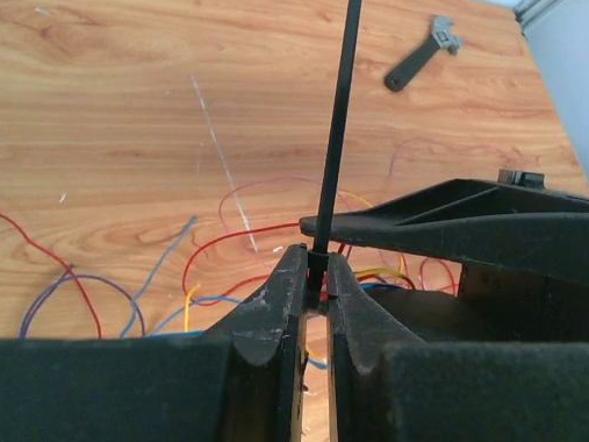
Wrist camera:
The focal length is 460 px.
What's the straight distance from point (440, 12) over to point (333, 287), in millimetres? 632 mm
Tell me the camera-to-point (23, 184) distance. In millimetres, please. 318 mm
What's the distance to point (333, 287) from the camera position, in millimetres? 113 mm
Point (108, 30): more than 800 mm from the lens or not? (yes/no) No
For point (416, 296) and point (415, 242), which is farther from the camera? Point (416, 296)
